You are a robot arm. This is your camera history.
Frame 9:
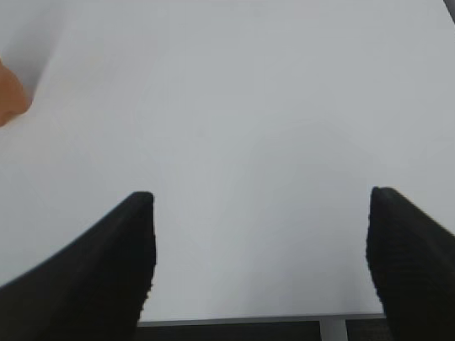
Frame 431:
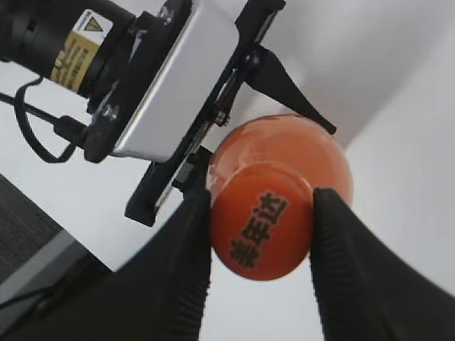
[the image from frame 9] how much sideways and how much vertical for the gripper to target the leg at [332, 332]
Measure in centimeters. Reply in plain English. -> 6.4 cm to the right and 23.7 cm down.
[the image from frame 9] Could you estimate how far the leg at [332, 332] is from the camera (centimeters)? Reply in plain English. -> The depth is 36.8 cm.
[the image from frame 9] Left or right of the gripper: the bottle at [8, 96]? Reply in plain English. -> I'd say left.
